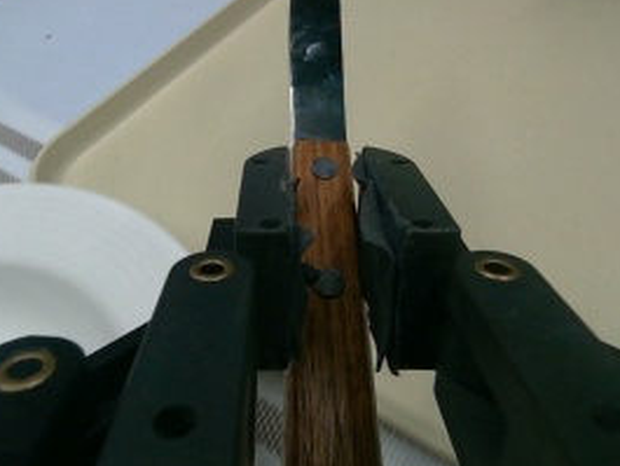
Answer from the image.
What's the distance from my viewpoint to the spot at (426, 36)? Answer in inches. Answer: Close to 10.5 inches.
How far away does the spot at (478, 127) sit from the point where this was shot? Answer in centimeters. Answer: 22.0 centimeters, roughly.
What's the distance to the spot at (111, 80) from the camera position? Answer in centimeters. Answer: About 28.1 centimeters.
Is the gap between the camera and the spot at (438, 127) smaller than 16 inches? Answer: Yep.
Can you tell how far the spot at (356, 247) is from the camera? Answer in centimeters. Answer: It's about 10.2 centimeters away.
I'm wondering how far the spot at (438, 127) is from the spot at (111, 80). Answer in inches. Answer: It's about 7.2 inches.
